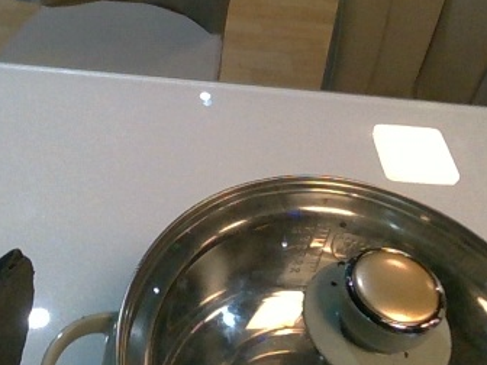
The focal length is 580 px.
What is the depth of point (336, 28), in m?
1.059
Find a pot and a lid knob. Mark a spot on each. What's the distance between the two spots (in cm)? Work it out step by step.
Pot: at (309, 335), depth ≈ 25.8 cm
Lid knob: at (396, 301), depth ≈ 24.4 cm
Offset across the image ≈ 3.9 cm
Depth offset = 25.8 − 24.4 = 1.4 cm
Straight-line distance = √(offset across the image² + depth offset²) = √(3.9² + 1.4²) = 4.1 cm
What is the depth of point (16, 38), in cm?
127.3
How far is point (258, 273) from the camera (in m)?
0.364
